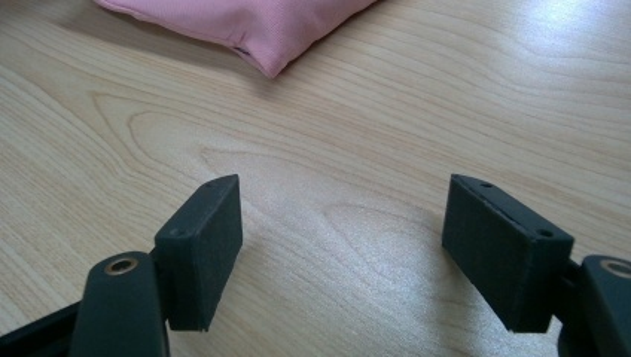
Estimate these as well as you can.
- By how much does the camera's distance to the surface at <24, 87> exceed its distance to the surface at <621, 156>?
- 44 mm.
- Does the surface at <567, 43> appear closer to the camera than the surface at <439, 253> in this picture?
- No.
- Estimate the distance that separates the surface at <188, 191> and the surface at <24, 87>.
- 118 mm.
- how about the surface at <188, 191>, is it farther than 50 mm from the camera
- Yes.
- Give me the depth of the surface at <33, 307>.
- 102 mm.
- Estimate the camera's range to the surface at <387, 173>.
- 121 mm.
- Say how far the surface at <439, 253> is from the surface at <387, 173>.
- 34 mm.
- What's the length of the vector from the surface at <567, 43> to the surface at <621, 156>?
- 67 mm.
